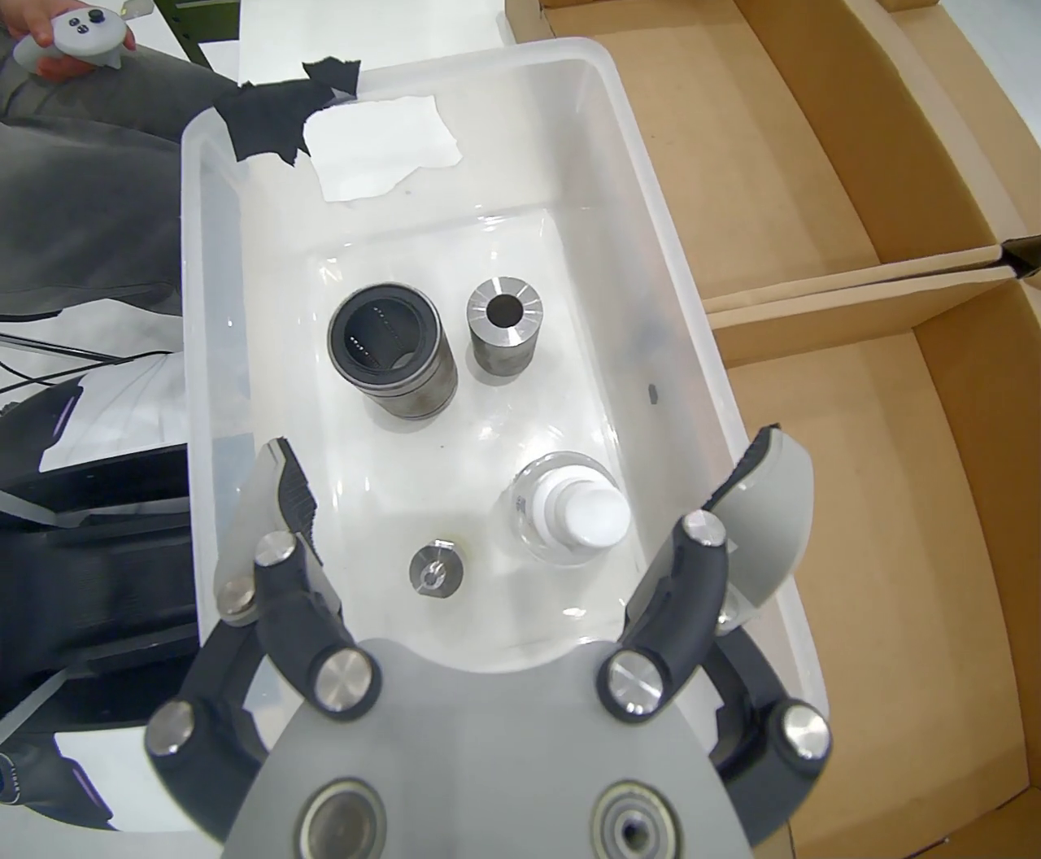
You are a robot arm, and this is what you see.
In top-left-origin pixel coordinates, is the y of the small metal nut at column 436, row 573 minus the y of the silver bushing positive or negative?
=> positive
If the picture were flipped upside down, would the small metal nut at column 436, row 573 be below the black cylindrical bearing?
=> no
